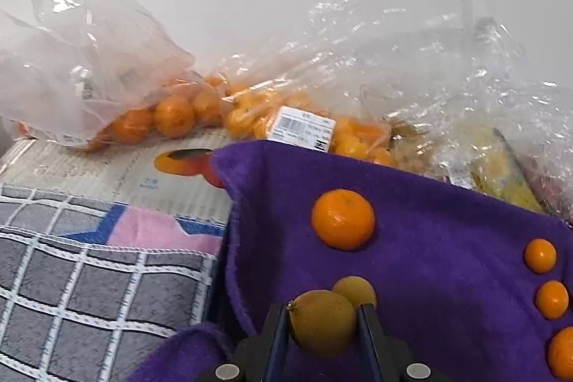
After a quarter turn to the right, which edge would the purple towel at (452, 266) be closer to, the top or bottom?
bottom
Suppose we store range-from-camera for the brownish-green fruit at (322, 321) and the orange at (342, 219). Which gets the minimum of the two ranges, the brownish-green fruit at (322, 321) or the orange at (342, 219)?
the brownish-green fruit
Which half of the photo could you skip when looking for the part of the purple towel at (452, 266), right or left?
left
